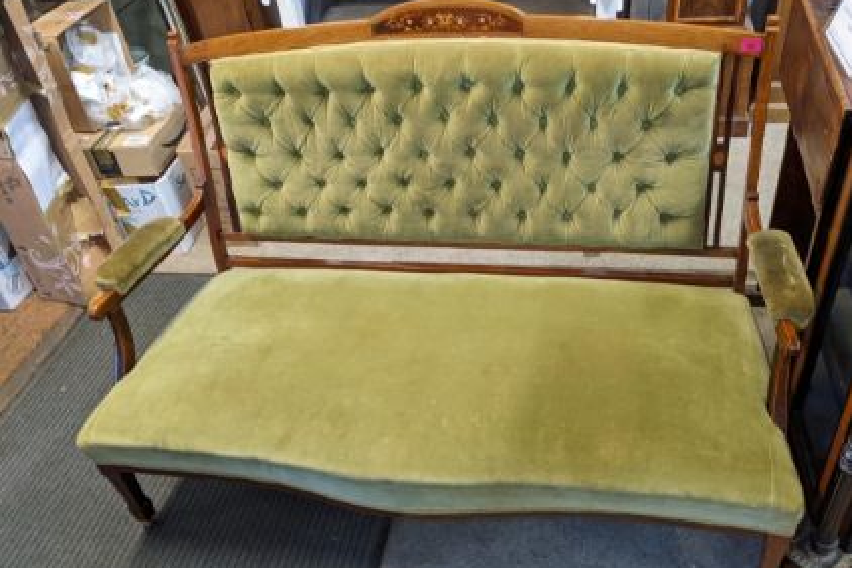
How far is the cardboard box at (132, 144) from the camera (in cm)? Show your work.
Edge pixels: (83, 152), (186, 123)
Physical size ≈ 33.0 cm
Apparent size = √((186 - 83)² + (152 - 123)²) = 107 px
Focal length ≈ 730 px
Distance from the camera = focal length × physical size / apparent size = 730 × 33.0 / 107 = 225.1 cm
